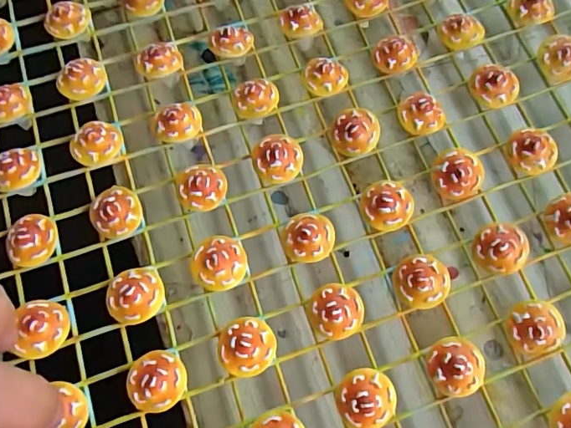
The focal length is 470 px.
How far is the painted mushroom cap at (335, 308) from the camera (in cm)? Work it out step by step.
Edge pixels: (306, 310), (364, 310)
True span ≈ 2.1 cm
Apparent span = 364 - 306 = 58 px
Distance = focal length · true span / apparent span = 470 · 2.1 / 58 = 17.0 cm
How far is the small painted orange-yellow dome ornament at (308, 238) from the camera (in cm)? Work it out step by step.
Edge pixels: (280, 238), (336, 238)
True span ≈ 2.1 cm
Apparent span = 336 - 280 = 56 px
Distance = focal length · true span / apparent span = 470 · 2.1 / 56 = 17.6 cm
